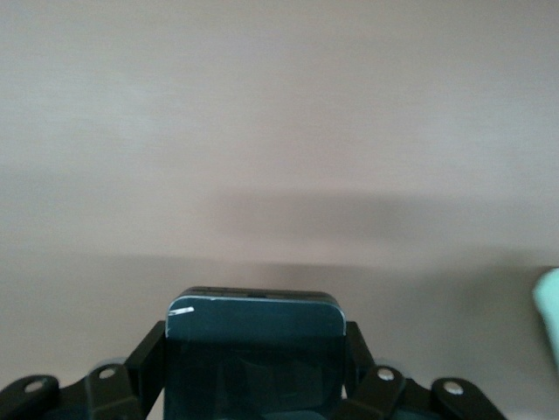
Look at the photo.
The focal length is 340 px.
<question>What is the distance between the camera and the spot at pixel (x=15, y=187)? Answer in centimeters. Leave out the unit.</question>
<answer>22.5</answer>
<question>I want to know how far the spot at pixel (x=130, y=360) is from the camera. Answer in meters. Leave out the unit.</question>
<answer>0.119</answer>
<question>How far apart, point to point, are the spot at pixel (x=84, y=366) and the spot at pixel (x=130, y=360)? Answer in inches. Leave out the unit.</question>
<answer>6.5</answer>
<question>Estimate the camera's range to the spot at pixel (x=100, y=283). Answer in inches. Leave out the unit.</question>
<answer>9.3</answer>
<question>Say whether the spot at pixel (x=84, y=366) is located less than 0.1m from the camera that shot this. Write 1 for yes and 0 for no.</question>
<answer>0</answer>
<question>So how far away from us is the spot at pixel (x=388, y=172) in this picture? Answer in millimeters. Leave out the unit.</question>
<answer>236</answer>
